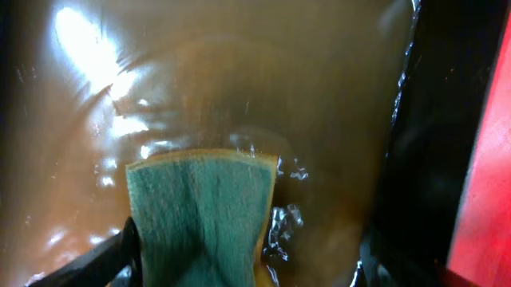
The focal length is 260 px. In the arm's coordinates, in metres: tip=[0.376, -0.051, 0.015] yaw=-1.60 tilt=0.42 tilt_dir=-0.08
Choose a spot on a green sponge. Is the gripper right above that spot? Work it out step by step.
Green sponge: at (201, 190)
Going straight down, the gripper lands at: (254, 233)
Gap right in the image ≈ -0.019 m
Gap up in the image ≈ 0.016 m
Image right, in the arm's axes = (cos(yaw), sin(yaw)) = (cos(-1.60), sin(-1.60)) = (-0.029, -1.000)
Image up, in the arm's axes = (-sin(yaw), cos(yaw)) = (1.000, -0.029)
Move = gap right × image right + gap up × image up = -0.019 × (-0.029, -1.000) + 0.016 × (1.000, -0.029) = (0.017, 0.019) m
Goal = tip + move = (0.376, -0.051) + (0.017, 0.019) = (0.393, -0.032) m
Distance to move = √(0.017² + 0.019²) = 0.025 m
Lined up (within 0.02 m)? 0.025 ≥ 0.02, so no
